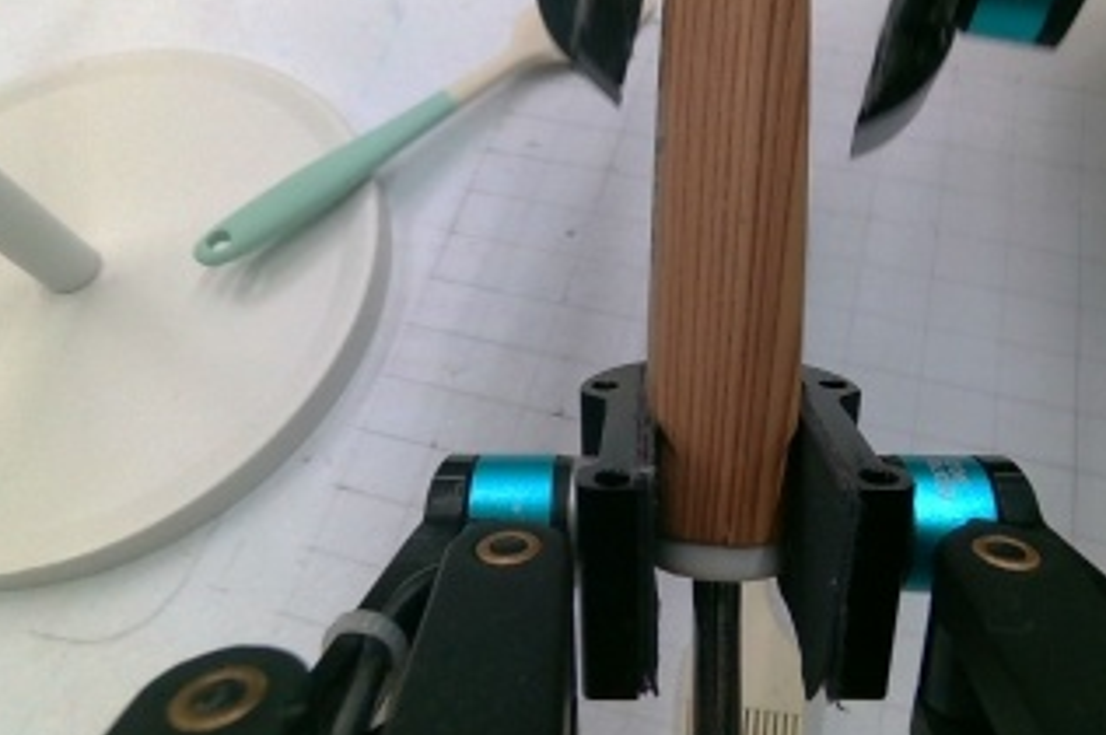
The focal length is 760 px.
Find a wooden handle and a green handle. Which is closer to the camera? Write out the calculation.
Wooden handle: at (736, 33), depth ≈ 7.9 cm
Green handle: at (316, 187), depth ≈ 25.6 cm
Compare the depths: 7.9 < 25.6
Closer: wooden handle
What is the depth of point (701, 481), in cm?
9.2
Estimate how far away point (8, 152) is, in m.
0.28
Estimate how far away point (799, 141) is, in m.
0.08
